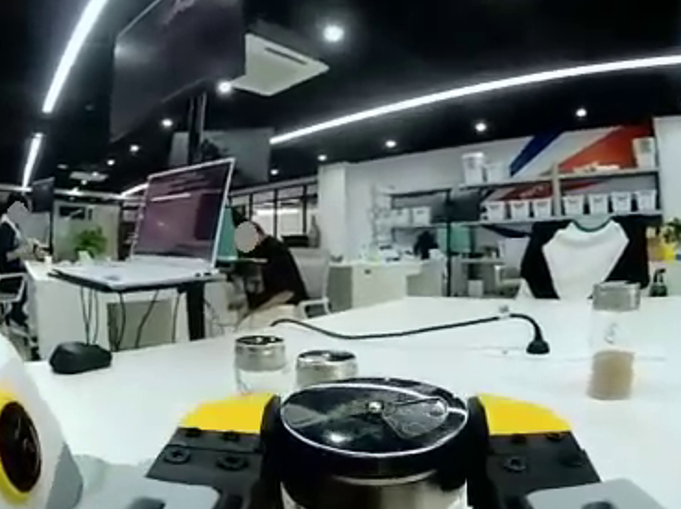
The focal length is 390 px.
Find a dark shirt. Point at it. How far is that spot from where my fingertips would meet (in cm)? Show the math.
Where the fingertips would meet: pixel (406, 382), depth ≈ 12.8 cm
Dark shirt: pixel (270, 277), depth ≈ 235.0 cm
Ahead = object depth - fingertip depth = 235.0 - 12.8 = 222.2 cm
Right of the fingertips ≈ -65.8 cm
Down from the fingertips ≈ 28.1 cm
Straight-line distance = sqrt(ahead^2 + right^2 + down^2) = sqrt(222.2^2 + (-65.8)^2 + 28.1^2) = 233.4 cm
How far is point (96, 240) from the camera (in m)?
2.566
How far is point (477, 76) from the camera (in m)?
4.215
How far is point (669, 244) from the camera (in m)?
2.406
